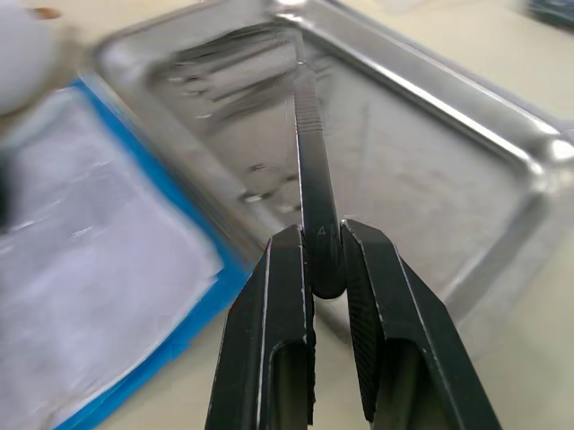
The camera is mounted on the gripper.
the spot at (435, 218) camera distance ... 20.9 cm
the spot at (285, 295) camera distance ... 6.6 cm
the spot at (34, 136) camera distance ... 20.9 cm
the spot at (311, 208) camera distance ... 10.0 cm
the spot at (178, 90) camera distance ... 26.1 cm
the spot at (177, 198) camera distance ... 18.6 cm
